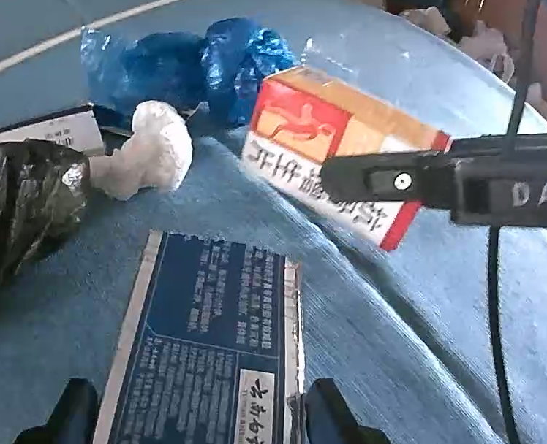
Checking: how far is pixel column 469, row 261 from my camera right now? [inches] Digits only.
9.3

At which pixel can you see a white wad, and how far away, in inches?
column 151, row 155, 8.3 in

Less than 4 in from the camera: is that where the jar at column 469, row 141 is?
Not in frame.

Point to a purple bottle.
Purple bottle not found.

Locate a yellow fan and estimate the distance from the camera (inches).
No yellow fan in view.

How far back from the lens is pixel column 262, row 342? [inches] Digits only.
5.1

